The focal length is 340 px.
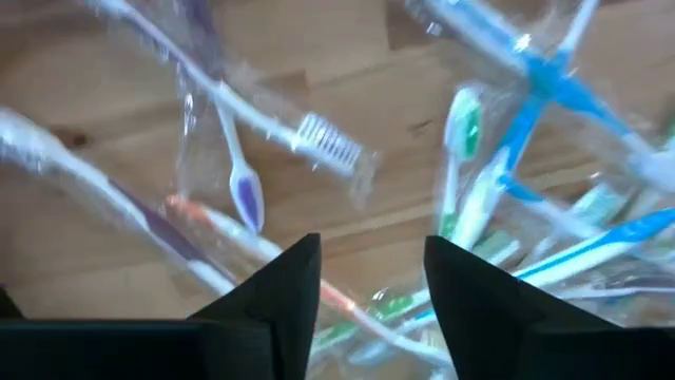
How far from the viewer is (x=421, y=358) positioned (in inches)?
8.49

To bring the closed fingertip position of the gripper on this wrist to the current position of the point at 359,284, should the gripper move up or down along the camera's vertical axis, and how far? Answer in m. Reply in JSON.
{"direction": "down", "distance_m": 0.034}

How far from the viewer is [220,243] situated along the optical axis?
6.69 inches

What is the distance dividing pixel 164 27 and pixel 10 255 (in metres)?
0.135

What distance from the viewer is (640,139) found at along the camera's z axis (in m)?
0.184

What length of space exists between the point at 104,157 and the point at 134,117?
0.077ft

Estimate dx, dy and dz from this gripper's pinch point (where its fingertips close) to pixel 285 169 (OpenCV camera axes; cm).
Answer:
(-3.6, -3.0, 5.6)

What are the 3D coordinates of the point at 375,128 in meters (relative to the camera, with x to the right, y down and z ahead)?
(0.018, -0.031, 0.165)

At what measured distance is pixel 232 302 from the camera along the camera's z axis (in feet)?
0.207

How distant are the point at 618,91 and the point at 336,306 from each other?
0.187 m

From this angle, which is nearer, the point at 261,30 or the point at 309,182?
the point at 261,30

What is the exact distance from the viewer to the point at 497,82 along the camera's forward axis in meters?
0.160

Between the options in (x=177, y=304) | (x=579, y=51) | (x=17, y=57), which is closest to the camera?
(x=17, y=57)

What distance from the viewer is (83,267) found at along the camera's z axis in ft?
0.564

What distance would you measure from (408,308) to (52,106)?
0.642 ft

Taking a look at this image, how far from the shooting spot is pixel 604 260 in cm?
19.3

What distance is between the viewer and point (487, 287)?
0.069 m

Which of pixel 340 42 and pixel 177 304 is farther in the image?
pixel 177 304

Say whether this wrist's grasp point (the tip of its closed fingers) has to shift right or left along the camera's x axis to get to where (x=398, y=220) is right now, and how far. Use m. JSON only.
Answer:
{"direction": "right", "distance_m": 0.022}

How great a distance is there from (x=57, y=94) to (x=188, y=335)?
0.516 ft

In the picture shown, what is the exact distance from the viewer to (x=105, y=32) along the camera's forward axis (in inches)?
5.25

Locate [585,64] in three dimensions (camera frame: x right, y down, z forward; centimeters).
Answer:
(12.1, -6.3, 16.6)

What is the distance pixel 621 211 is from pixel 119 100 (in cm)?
26.1

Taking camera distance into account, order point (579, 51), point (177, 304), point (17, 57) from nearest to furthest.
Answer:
point (17, 57) → point (579, 51) → point (177, 304)

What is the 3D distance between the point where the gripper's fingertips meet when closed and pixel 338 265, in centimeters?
8.4

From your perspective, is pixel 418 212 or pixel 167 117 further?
pixel 418 212

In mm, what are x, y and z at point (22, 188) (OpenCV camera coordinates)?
(-142, -2, 151)
